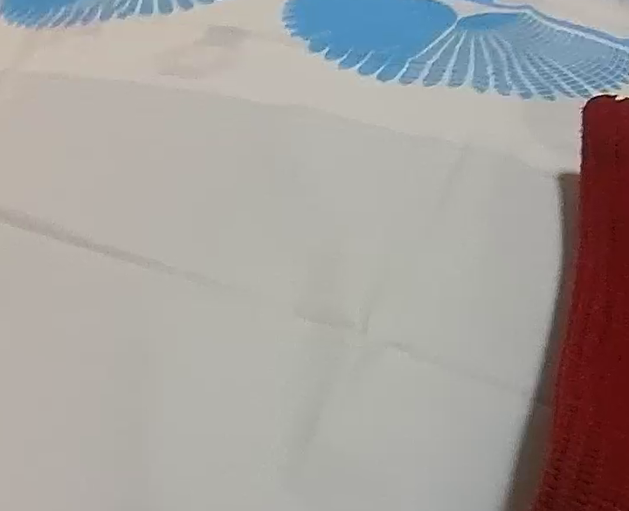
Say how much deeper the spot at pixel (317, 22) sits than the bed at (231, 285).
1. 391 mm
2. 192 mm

2

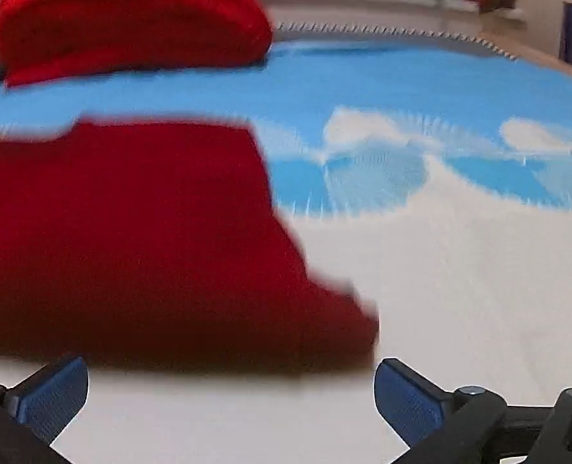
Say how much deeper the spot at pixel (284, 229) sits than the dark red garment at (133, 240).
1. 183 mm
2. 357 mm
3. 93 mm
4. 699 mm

3

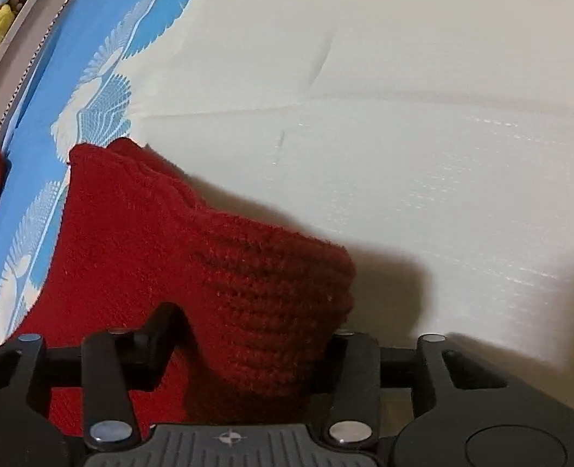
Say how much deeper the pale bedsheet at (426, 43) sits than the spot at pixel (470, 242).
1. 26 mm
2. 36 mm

2

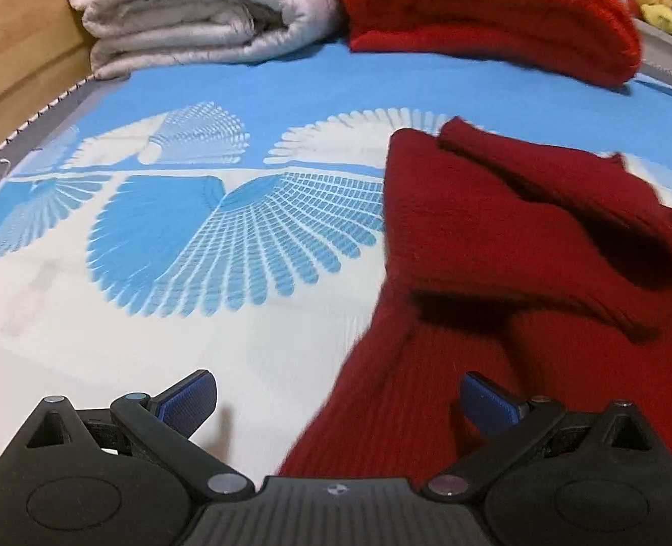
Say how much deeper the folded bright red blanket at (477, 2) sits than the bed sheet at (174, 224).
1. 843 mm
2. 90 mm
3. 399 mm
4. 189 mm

4

